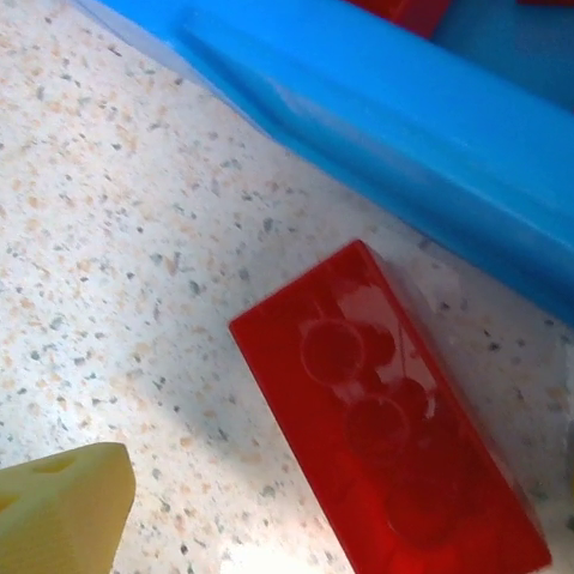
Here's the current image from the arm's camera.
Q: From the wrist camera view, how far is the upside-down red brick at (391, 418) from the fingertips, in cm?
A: 1.6 cm
